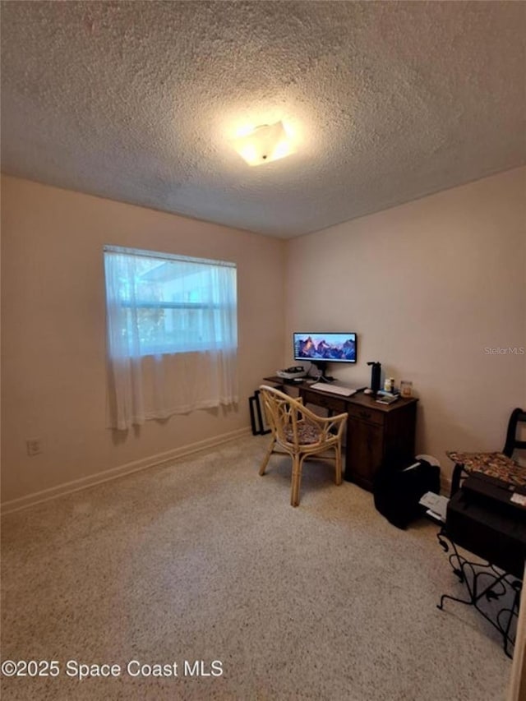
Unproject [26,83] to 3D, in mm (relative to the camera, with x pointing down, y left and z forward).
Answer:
(-1107, 979, 1179)

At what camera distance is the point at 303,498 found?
2166 millimetres

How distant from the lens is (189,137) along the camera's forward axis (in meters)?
1.54

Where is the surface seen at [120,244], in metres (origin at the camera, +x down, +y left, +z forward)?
(-0.89, 1.20, 2.38)

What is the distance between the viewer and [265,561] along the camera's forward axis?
1606mm

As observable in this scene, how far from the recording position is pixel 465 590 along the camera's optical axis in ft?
4.69

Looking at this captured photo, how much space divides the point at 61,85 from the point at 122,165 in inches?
24.5

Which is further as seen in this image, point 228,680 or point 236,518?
point 236,518

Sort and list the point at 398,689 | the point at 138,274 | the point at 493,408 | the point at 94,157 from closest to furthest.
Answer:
the point at 398,689
the point at 94,157
the point at 493,408
the point at 138,274

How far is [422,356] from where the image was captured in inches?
93.6

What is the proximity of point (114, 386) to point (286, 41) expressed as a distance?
7.85ft

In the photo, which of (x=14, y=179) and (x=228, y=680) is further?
(x=14, y=179)

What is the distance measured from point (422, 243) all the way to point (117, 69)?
2.24 m

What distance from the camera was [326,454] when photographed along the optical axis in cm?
278

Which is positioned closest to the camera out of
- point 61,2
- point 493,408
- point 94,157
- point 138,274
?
point 61,2

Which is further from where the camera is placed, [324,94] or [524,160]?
[524,160]

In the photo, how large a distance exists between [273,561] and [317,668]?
1.70 feet

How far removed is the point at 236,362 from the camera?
317 cm

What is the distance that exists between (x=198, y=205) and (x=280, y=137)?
4.01ft

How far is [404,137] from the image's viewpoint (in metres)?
1.55

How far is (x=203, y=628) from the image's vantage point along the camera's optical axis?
1.27 metres

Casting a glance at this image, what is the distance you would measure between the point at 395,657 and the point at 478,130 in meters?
2.49

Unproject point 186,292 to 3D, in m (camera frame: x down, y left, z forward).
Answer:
(-0.57, 0.75, 2.76)
